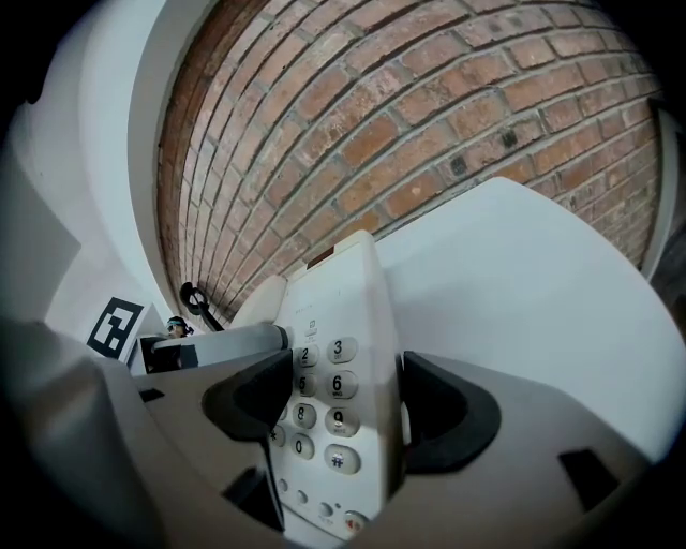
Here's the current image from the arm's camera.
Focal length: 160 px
pixel (455, 224) range from camera: 208 mm.
the number keys at (342, 384) range from camera: 73 mm.
pixel (369, 168) range from camera: 259 mm.
